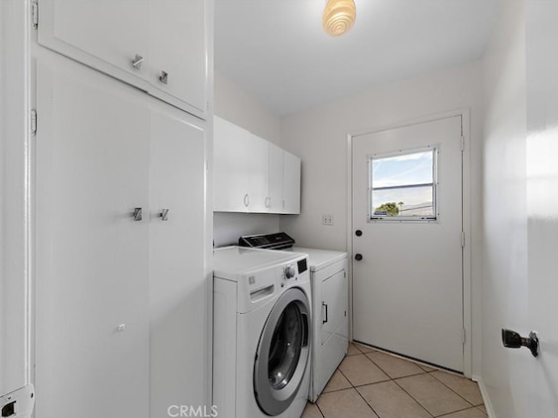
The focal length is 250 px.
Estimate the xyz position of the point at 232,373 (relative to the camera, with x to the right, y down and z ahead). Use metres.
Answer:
(-0.22, 0.75, 1.14)

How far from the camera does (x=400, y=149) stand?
7.43 ft

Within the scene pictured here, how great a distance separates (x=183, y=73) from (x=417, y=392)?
247 centimetres

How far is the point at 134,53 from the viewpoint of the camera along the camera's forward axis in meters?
0.89

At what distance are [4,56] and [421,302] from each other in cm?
262

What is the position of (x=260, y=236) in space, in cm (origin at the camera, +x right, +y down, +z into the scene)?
(-18, 26, 238)

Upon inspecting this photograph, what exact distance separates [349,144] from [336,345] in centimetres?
181

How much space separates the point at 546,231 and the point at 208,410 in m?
1.42

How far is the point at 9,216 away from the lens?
0.34m

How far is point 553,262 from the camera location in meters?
0.58

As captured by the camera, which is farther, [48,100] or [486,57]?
[486,57]

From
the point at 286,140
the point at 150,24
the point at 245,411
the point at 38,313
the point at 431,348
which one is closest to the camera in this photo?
the point at 38,313

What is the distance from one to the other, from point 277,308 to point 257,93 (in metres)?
2.01

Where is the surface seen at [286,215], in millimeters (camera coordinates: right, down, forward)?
(83, 72, 2875)

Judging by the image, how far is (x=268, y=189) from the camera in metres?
2.16

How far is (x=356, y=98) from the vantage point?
8.16 feet

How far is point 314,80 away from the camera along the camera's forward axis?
2240 millimetres

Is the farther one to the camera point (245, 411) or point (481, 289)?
point (481, 289)

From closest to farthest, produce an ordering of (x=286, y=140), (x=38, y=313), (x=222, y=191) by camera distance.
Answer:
(x=38, y=313), (x=222, y=191), (x=286, y=140)

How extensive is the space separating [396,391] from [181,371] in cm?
160

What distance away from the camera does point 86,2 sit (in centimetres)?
75

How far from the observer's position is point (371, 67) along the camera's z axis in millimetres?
2066

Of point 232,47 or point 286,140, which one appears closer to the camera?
point 232,47
